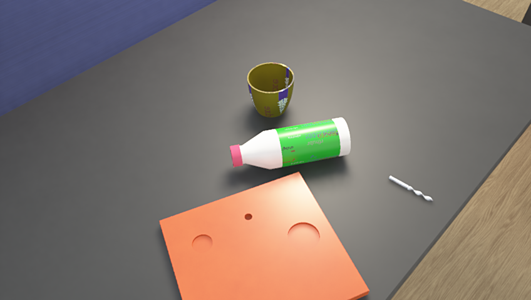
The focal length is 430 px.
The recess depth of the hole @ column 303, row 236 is 0.4 centimetres.
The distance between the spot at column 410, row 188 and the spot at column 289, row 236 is 18.4 centimetres.
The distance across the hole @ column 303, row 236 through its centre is 4.1 centimetres.
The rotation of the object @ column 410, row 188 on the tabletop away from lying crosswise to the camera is 39°.
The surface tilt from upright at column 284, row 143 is 60°.
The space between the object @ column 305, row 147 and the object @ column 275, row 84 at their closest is 5.3 centimetres.
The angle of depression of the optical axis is 49°.
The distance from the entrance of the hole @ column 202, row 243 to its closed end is 0.4 centimetres.
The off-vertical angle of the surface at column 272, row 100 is 4°.
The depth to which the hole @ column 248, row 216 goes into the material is 0.7 centimetres.
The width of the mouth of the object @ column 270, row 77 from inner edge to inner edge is 6.9 centimetres.
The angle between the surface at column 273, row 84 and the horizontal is 77°.
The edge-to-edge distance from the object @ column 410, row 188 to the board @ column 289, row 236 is 11.3 centimetres.
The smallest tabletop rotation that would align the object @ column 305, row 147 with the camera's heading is 80°.
